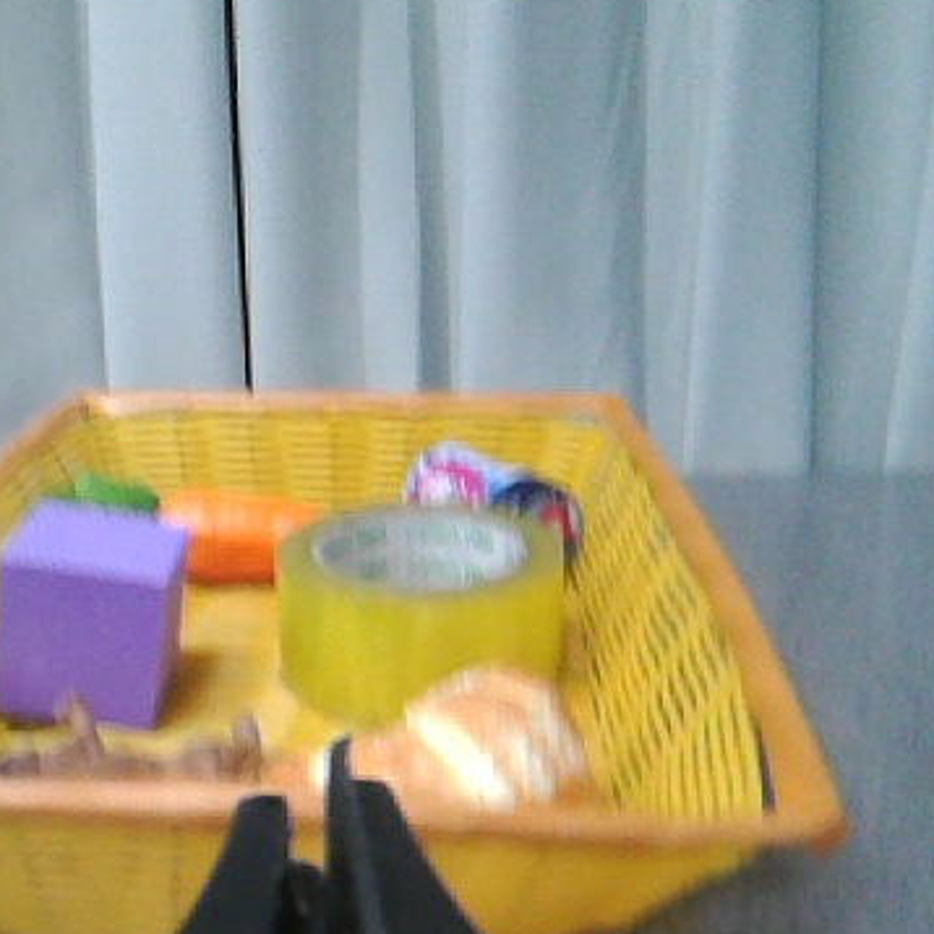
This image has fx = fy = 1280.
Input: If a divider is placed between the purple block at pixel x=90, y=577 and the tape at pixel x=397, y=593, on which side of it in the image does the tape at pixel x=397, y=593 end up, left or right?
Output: right
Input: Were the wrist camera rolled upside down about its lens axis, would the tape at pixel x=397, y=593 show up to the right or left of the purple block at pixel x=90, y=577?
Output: left
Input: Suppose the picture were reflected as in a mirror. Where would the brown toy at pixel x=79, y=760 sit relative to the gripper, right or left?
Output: right
